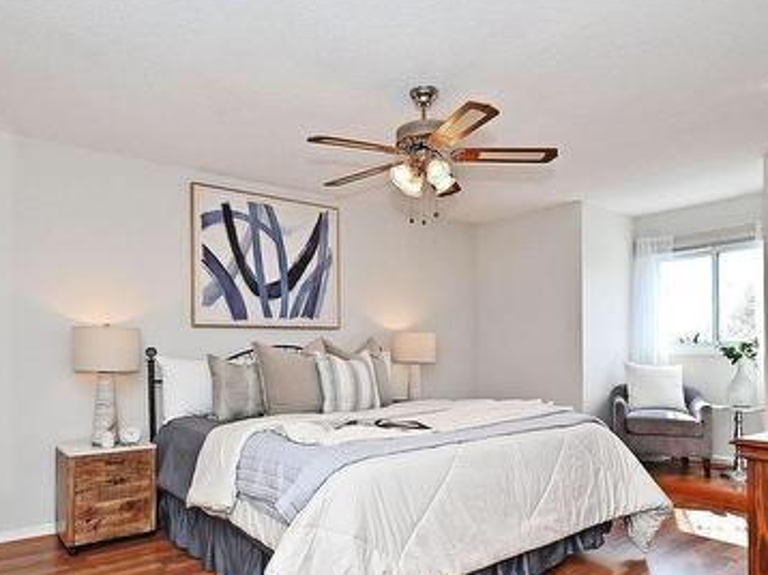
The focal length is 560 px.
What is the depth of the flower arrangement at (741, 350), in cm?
466.8
